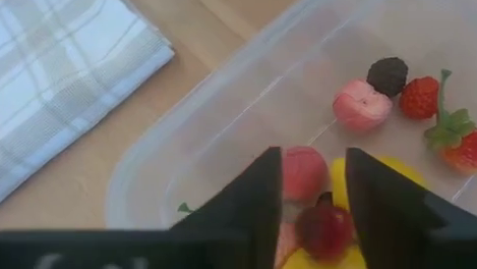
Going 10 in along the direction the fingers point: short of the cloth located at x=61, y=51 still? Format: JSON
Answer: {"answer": false}
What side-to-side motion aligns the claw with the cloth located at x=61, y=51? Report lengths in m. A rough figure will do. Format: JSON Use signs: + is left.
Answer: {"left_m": 0.18}
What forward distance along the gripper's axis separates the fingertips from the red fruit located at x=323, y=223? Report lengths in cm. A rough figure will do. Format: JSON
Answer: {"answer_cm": 2}
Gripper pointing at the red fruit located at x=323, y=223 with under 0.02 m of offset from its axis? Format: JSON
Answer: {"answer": false}
